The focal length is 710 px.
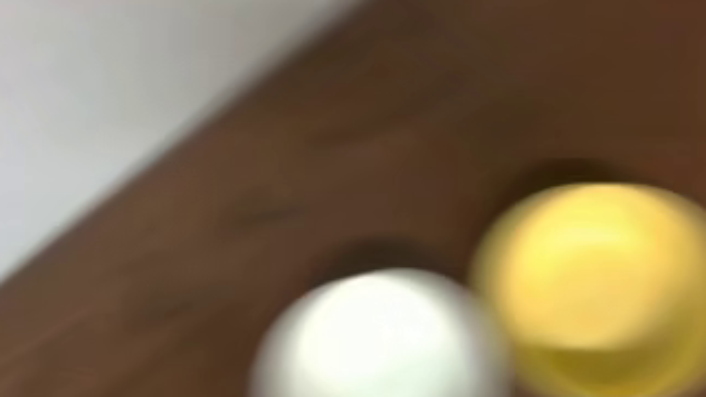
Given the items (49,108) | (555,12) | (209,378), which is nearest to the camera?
(49,108)

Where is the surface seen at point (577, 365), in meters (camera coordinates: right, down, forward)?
(0.126, 0.093, 0.389)

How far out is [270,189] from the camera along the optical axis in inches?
18.59

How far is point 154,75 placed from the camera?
421 millimetres

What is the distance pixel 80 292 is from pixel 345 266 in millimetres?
184

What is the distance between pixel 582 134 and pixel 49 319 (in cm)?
36.7

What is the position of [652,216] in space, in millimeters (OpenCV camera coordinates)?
(173, 10, 407)

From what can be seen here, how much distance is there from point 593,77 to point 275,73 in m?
0.21

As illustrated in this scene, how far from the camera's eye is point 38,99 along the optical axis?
382 mm

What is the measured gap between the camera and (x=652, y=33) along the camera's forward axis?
17.70 inches

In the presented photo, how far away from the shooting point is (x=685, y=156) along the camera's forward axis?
1.371 feet

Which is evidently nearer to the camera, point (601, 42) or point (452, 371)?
point (452, 371)

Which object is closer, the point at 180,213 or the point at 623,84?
the point at 623,84

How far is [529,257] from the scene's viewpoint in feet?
1.36

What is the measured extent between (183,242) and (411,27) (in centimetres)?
20.9

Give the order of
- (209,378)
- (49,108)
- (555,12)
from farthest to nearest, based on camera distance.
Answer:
(555,12), (209,378), (49,108)

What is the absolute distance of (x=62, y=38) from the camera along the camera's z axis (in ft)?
1.19

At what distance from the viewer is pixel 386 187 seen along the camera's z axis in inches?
17.86

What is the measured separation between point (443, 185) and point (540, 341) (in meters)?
0.11

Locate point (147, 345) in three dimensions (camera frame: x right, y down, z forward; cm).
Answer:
(-13.2, 9.5, 45.5)

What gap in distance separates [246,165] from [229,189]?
0.065ft

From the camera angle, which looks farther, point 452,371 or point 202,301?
point 202,301

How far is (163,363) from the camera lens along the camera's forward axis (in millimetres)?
448
